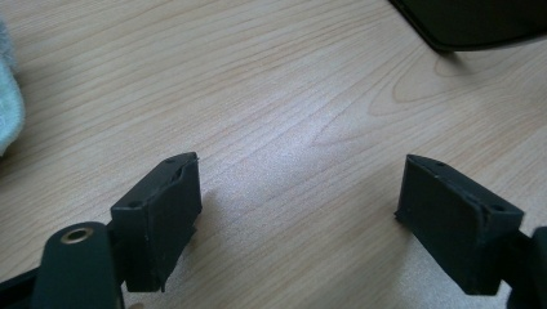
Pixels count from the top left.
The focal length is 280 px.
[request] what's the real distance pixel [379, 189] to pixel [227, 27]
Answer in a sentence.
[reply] Between pixel [379, 189] and pixel [227, 27], the distance is 114 millimeters.
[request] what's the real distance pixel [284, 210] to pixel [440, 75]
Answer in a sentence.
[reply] Between pixel [284, 210] and pixel [440, 75], the distance is 103 millimeters.
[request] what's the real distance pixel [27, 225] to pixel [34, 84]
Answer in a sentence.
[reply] Between pixel [27, 225] and pixel [34, 84], the distance is 71 millimeters.
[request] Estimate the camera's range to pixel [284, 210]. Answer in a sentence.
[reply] Measured from the camera, pixel [284, 210] is 101 millimeters away.
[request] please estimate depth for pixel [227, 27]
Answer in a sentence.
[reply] The range from the camera to pixel [227, 27] is 151 millimeters.
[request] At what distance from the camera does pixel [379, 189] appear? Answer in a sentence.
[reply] Pixel [379, 189] is at a depth of 105 millimeters.
